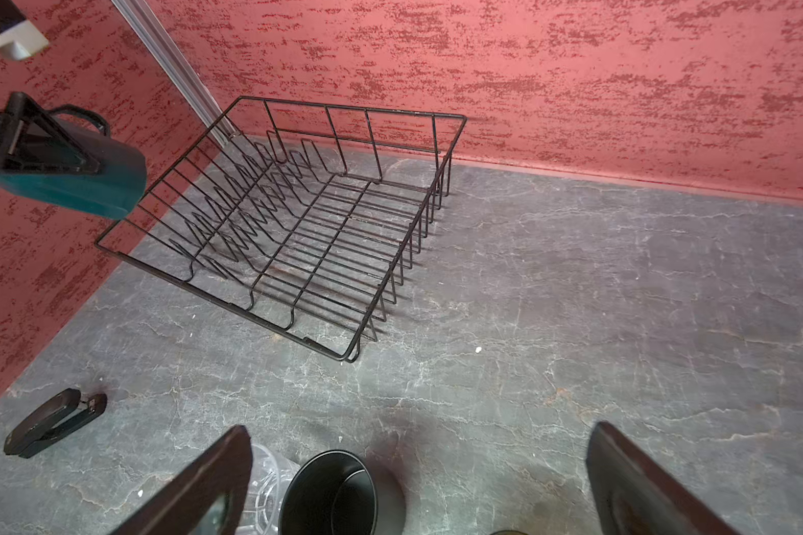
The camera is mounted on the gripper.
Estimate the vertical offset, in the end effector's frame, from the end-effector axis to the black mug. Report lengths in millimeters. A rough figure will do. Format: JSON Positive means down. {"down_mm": 282}
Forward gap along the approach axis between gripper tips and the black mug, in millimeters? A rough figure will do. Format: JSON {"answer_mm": 137}
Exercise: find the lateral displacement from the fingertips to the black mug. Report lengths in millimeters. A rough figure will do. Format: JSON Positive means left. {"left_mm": 72}
